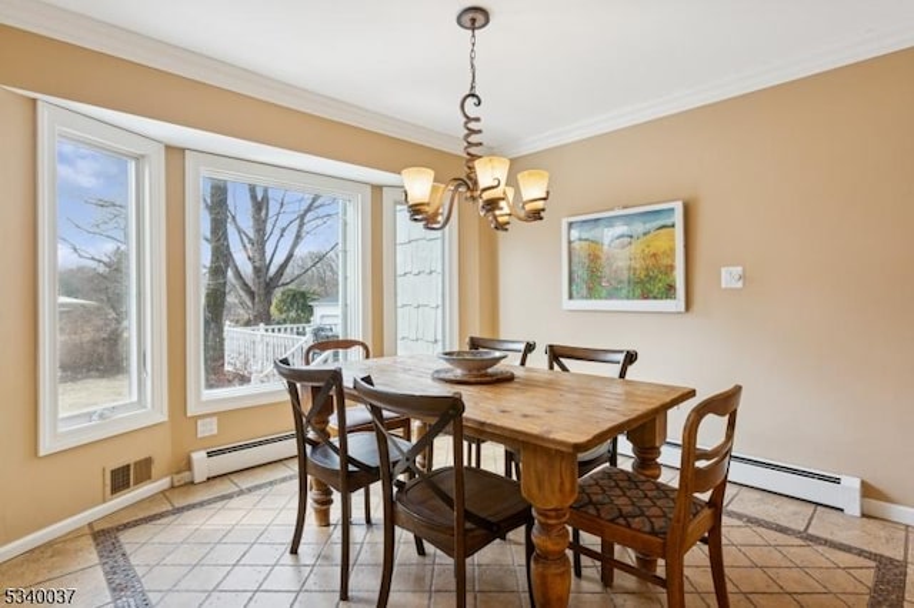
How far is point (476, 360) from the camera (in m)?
2.31
